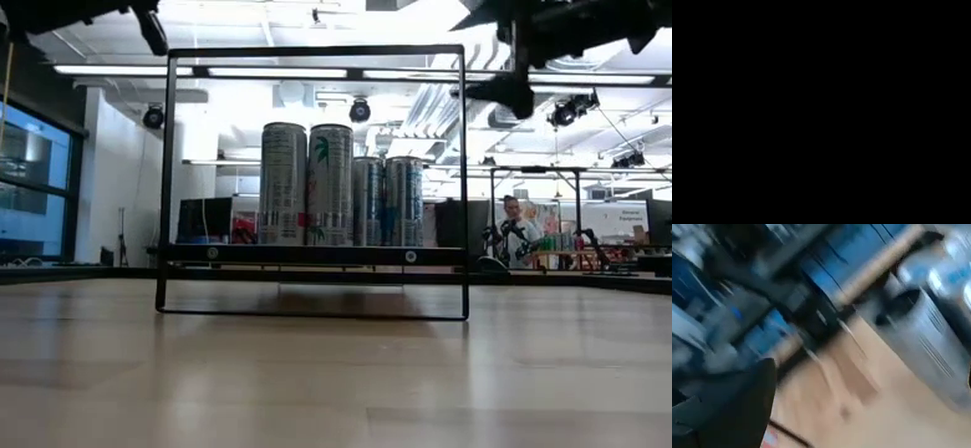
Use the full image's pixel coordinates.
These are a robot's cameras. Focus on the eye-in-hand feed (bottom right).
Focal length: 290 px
Prompt: Depth estimate for the spot at (932, 284), please.
Response: 11.0 inches.

Prompt: Between the spot at (805, 243) and the spot at (968, 351), what's closest to the camera?
Response: The spot at (968, 351).

Prompt: From the camera, how far is the spot at (707, 327)?
Response: 124.3 inches.

Prompt: How far into the scene is the spot at (798, 389), counting from the camera?
Response: 26.8 inches.

Prompt: Which is further into the scene, the spot at (805, 342) or the spot at (956, 343)?
Response: The spot at (805, 342).

